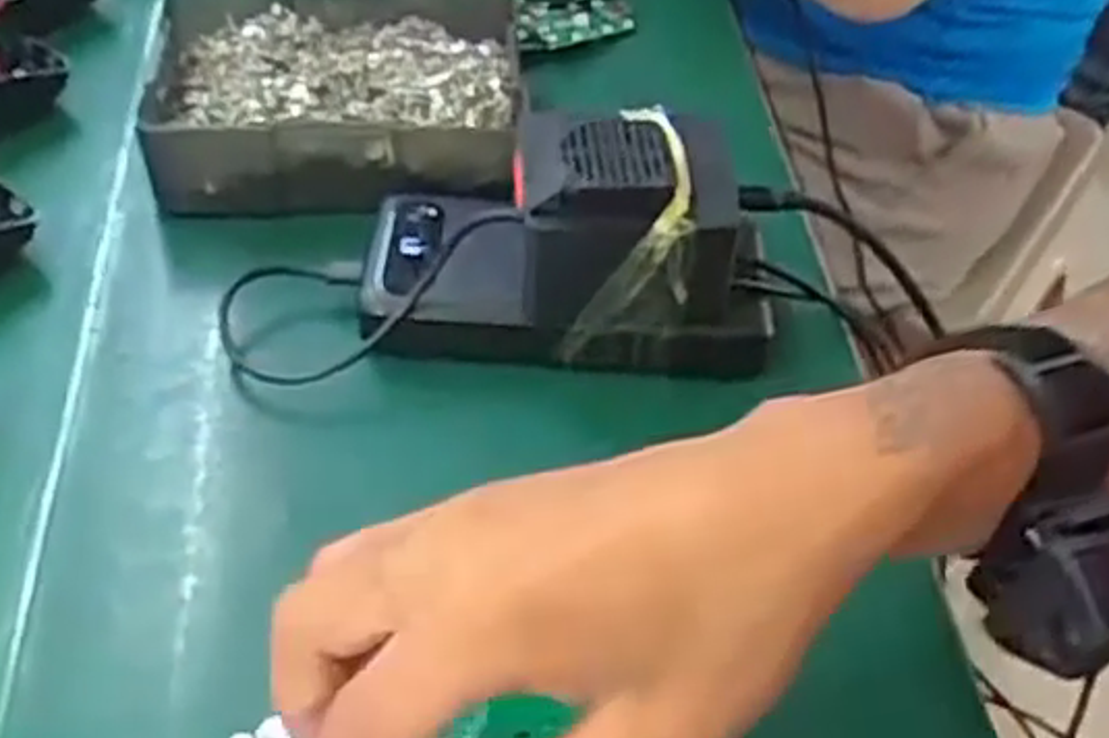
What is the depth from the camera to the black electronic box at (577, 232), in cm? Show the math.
Edge pixels: (357, 292), (773, 320)
Actual size across the view ≈ 15.7 cm
Size in pixels = √((773 - 357)² + (320 - 292)²) = 417 px
Focal length ≈ 1290 px
Distance from the camera = focal length × actual size / size in pixels = 1290 × 15.7 / 417 = 48.6 cm
